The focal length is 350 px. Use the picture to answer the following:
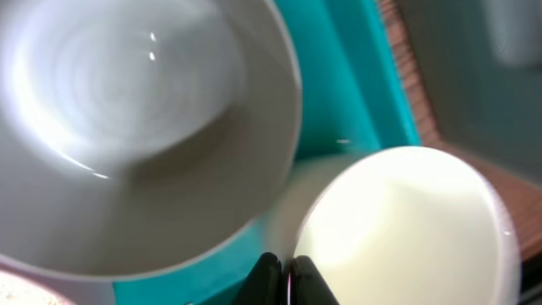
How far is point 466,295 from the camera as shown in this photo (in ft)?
0.363

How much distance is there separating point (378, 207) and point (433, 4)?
0.277 ft

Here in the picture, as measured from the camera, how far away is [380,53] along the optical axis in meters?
0.149

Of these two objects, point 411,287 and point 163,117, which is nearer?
point 411,287

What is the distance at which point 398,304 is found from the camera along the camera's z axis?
0.403ft

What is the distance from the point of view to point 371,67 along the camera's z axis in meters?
0.156

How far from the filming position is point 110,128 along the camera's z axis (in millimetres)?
152

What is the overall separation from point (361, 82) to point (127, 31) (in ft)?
0.340

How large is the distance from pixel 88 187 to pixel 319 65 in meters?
0.115

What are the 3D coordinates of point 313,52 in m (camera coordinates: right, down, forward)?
(0.019, -0.046, 0.158)

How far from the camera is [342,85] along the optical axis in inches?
6.55

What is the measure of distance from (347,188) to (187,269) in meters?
0.103

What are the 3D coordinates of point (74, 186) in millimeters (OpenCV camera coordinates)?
(-82, 14, 150)

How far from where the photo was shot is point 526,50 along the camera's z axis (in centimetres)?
10.9

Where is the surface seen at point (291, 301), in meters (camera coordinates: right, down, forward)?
(0.005, 0.032, 0.077)

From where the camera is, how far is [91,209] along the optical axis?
0.148 meters

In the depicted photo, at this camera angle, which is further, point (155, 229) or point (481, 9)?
point (155, 229)

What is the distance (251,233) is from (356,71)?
0.325ft

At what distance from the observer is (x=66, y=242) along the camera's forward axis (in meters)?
0.132

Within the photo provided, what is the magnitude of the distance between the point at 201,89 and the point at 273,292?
101mm

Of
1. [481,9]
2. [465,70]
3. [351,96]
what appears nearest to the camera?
[481,9]

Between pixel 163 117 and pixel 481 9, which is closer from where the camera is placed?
pixel 481 9

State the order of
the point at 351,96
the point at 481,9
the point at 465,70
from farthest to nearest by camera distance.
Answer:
the point at 351,96
the point at 465,70
the point at 481,9
